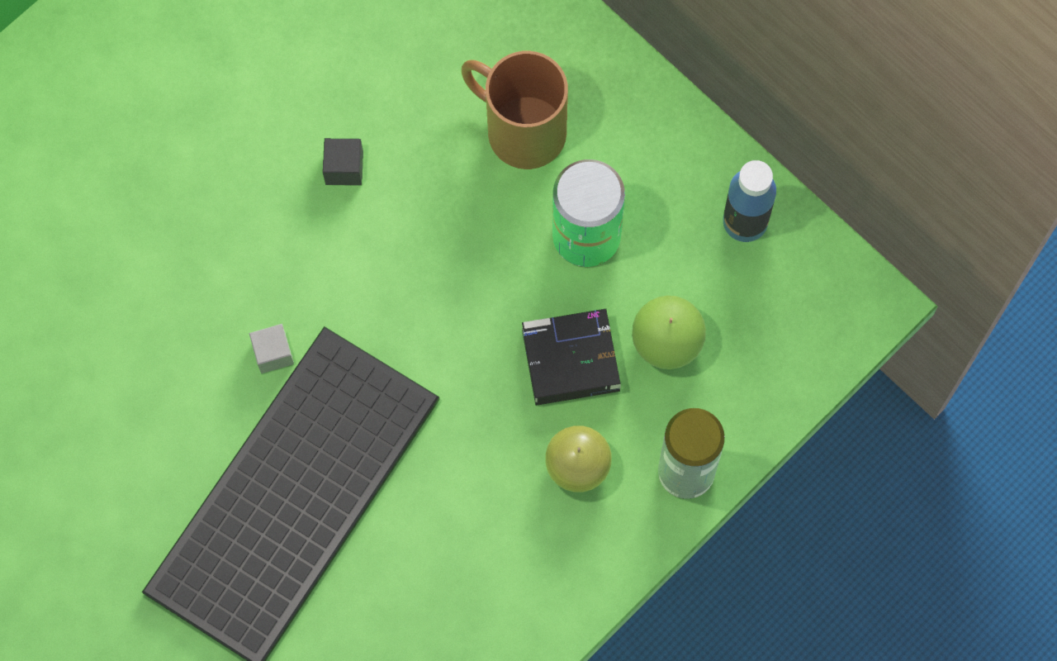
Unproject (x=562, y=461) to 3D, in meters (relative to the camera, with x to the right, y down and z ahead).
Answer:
(0.031, 0.119, 2.178)

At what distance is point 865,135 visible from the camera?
2643 mm

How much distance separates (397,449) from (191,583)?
225 mm

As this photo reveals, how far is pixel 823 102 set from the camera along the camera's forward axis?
2.665 meters

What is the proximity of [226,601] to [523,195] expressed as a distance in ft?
1.586

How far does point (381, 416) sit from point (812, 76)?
70.3 cm

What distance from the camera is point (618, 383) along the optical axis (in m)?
2.226

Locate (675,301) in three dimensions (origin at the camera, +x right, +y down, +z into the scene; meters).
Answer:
(0.136, -0.026, 2.218)

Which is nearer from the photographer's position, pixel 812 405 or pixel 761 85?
pixel 812 405

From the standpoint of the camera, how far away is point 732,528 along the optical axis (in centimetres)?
312.8

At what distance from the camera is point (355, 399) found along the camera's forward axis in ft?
7.339

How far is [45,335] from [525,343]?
0.458 meters

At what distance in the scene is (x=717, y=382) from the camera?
2.254 metres

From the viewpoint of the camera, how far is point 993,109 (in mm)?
2346

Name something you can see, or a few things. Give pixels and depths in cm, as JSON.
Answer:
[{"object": "can", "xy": [690, 453], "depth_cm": 209.6}]

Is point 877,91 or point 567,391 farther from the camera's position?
point 877,91

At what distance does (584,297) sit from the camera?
89.76 inches

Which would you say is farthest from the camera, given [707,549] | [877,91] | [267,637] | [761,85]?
[707,549]
